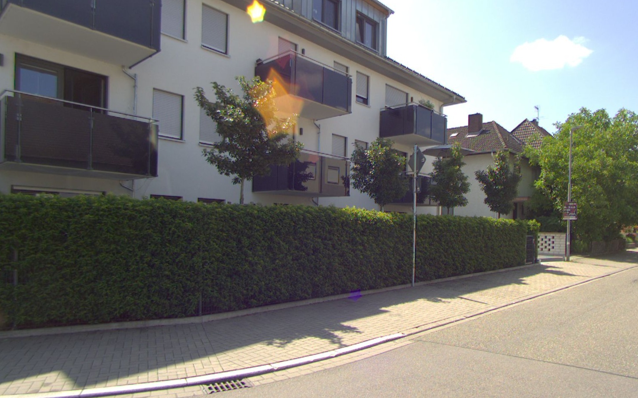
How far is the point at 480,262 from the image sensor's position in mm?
14577

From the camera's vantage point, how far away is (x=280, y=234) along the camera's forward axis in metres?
8.40

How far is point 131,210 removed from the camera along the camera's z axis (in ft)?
22.2

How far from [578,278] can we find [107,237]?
1364 cm

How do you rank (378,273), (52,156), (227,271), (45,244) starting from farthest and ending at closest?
(378,273) → (52,156) → (227,271) → (45,244)

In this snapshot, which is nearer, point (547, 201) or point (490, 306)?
point (490, 306)

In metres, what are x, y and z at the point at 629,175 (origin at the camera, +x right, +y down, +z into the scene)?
(20.29, -1.45, 27.23)

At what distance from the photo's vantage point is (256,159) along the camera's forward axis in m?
8.66

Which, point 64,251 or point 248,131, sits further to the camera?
point 248,131

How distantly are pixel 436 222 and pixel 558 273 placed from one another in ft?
18.7

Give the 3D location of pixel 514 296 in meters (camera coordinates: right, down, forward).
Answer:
(4.62, 2.22, 9.80)

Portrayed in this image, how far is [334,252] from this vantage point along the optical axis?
9370mm

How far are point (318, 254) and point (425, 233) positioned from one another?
446cm

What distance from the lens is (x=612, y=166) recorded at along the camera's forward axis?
25.3 metres

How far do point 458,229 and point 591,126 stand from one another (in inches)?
707

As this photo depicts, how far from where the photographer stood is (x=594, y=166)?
25211 mm

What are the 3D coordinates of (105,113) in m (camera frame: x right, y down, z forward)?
(-5.29, -2.03, 10.91)

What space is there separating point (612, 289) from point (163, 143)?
1245 cm

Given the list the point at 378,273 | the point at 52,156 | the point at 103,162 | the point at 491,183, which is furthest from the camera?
the point at 491,183

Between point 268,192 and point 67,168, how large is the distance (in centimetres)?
630

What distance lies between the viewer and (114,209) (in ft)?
21.8

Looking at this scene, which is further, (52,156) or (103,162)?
(103,162)

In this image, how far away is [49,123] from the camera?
28.0 feet
